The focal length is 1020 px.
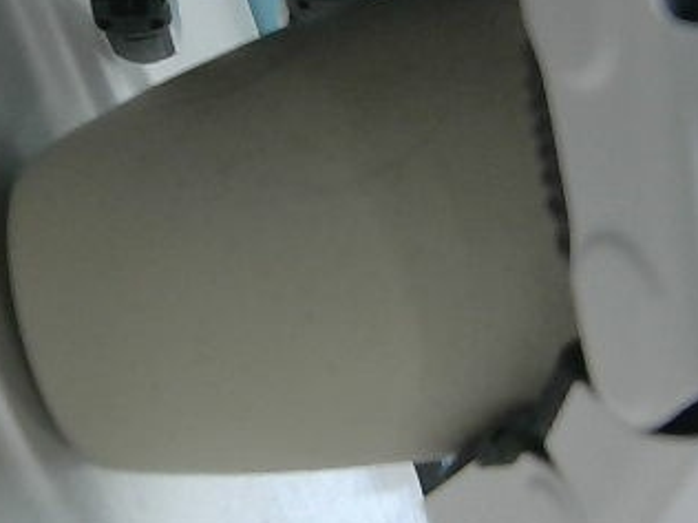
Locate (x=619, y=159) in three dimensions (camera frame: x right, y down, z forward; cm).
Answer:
(2.1, -0.8, 8.3)

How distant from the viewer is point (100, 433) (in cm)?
13.9

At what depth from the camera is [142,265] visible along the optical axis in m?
0.125

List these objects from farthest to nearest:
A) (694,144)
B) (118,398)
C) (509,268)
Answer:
(118,398) > (509,268) > (694,144)

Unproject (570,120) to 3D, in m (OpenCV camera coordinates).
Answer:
(0.018, -0.012, 0.085)

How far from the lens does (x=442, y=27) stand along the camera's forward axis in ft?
0.376

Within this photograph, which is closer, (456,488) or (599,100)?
(599,100)

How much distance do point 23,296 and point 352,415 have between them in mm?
48

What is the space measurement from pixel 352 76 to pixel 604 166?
0.040 metres

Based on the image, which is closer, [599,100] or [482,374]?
[599,100]

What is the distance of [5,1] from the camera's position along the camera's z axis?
184mm

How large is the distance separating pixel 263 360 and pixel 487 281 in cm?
2.8

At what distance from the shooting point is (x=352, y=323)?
0.385ft

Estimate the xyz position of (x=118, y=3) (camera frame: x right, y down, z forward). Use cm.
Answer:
(-3.8, -4.3, 16.5)

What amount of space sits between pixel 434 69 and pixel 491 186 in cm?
1.4

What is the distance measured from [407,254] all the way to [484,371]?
1.5cm

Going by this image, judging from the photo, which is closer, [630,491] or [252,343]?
[630,491]

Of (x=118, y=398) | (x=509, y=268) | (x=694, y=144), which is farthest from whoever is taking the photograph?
(x=118, y=398)

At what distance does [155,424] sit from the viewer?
133 mm

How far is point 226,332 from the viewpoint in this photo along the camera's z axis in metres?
0.122

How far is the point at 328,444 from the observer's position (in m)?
0.128

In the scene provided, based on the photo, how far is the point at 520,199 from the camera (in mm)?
110

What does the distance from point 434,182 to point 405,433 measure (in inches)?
1.23
